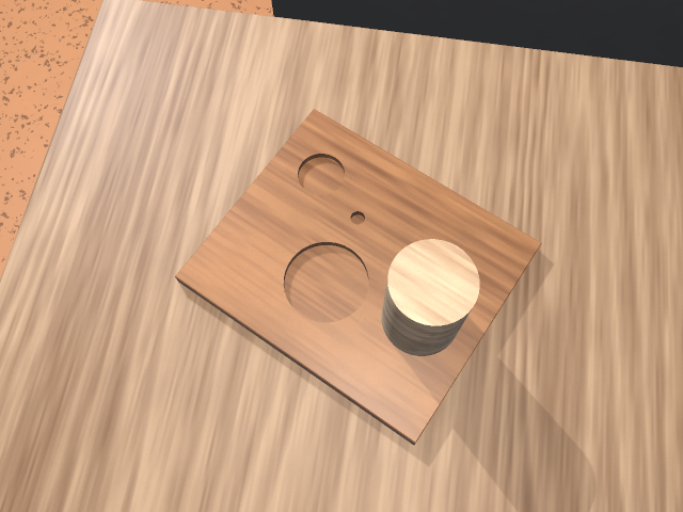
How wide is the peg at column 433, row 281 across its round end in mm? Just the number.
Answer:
37
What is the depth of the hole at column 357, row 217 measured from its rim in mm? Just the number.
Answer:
4
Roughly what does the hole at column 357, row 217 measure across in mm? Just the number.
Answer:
7
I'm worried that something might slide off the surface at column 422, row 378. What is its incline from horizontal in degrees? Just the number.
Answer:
0
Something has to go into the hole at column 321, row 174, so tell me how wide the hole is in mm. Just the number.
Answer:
25
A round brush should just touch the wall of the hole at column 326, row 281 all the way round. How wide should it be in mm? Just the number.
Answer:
42
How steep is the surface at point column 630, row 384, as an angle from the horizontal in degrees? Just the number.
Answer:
0
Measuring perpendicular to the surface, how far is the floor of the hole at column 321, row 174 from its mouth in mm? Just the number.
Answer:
4
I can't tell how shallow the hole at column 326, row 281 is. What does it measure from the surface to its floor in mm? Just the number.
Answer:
4
